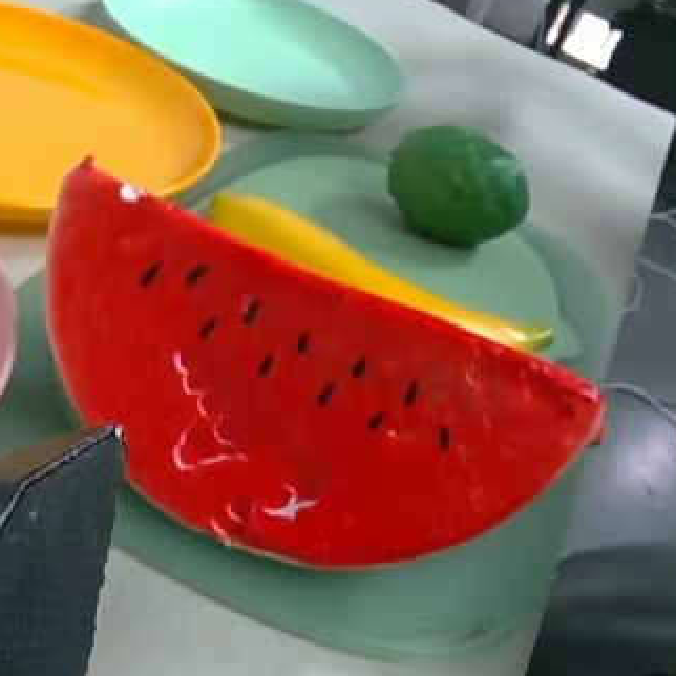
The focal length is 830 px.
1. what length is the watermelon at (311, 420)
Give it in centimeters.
13.2
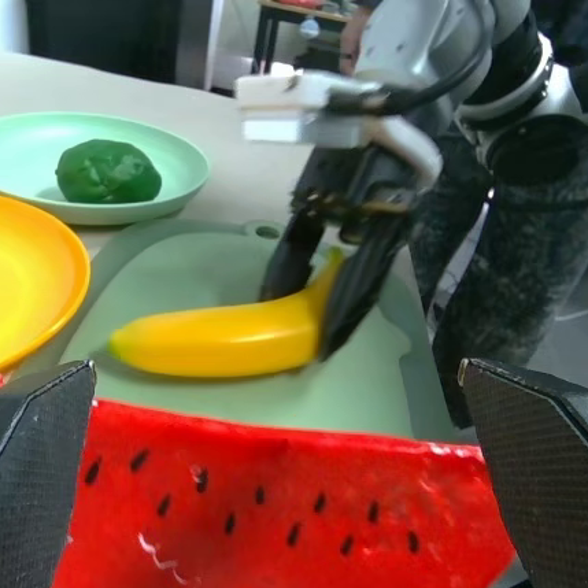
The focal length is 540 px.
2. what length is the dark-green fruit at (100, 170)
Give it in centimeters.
7.1
